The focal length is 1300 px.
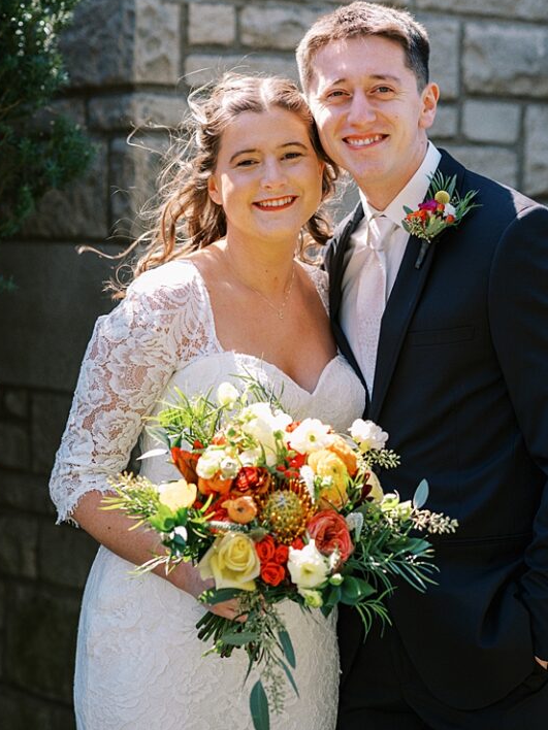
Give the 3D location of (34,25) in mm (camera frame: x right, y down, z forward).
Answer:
(-696, -988, 3759)

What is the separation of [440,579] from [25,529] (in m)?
2.13

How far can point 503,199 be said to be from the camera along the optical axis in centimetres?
305

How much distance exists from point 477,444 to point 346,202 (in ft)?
5.31

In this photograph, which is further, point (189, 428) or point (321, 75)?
point (321, 75)

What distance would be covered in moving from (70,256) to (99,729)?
1784 millimetres

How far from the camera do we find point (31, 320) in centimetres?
457

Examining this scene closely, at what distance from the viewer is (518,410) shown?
115 inches

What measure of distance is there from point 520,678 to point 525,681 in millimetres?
52

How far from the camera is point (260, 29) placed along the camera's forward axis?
4155 millimetres

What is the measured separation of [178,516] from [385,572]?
49cm

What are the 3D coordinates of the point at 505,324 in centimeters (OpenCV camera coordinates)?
(52, -9, 289)

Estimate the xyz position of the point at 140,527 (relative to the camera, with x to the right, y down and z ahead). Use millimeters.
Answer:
(-307, 375, 3039)

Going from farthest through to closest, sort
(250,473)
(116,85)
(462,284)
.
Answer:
(116,85)
(462,284)
(250,473)

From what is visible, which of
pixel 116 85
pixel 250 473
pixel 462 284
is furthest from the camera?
pixel 116 85

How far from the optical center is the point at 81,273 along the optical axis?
435cm

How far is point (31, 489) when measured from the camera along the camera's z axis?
15.3 ft

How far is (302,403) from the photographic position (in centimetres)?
312

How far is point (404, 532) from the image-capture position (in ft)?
9.02

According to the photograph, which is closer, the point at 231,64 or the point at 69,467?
the point at 69,467

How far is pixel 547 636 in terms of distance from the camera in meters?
2.89

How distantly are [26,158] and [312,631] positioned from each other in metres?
1.67

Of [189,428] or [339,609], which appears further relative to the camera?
[339,609]
